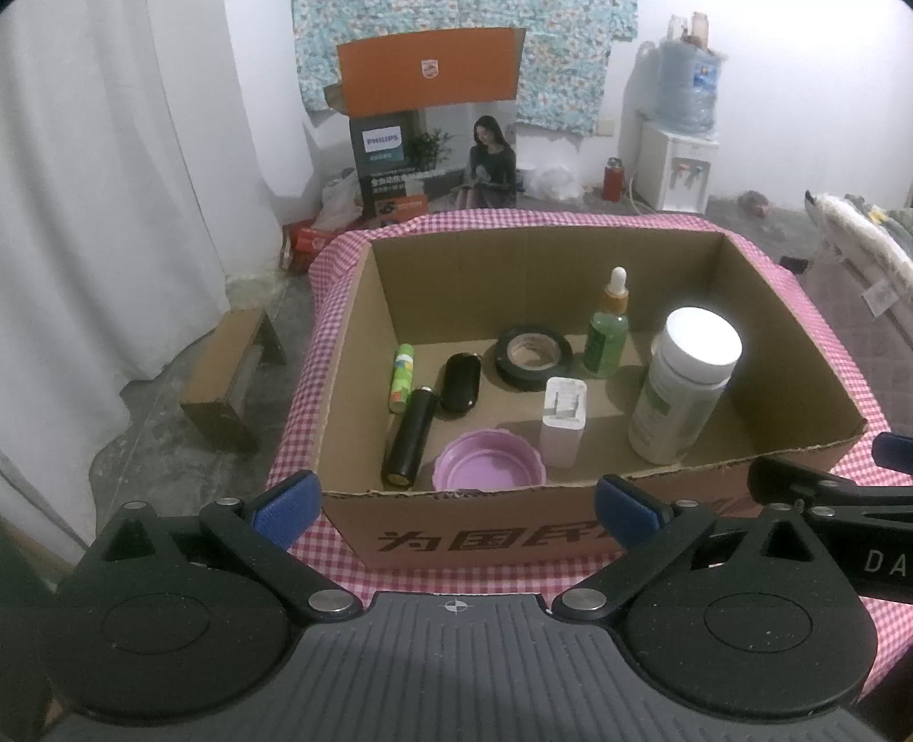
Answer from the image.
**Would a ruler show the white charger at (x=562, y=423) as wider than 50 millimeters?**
no

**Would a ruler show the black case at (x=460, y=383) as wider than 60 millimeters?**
no

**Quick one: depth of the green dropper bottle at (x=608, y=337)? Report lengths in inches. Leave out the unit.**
12.6

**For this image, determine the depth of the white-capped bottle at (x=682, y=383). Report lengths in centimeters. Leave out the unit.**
23.2

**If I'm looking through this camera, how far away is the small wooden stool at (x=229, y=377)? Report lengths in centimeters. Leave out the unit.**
81.4

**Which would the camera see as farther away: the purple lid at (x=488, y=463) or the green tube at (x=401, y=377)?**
green tube

